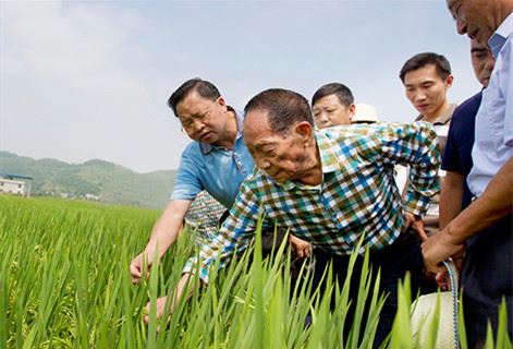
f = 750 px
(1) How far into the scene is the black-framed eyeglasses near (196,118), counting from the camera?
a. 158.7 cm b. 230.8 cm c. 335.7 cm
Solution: b. 230.8 cm
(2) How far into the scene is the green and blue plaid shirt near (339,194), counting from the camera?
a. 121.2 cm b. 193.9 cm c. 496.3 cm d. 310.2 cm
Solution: b. 193.9 cm
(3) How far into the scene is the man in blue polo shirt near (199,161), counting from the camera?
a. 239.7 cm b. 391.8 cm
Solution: a. 239.7 cm
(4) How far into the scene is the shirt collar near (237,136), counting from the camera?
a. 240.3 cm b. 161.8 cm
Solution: a. 240.3 cm
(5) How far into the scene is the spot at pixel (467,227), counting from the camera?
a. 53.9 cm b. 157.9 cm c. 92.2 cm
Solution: b. 157.9 cm
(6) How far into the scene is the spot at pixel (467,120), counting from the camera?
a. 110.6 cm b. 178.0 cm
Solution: b. 178.0 cm
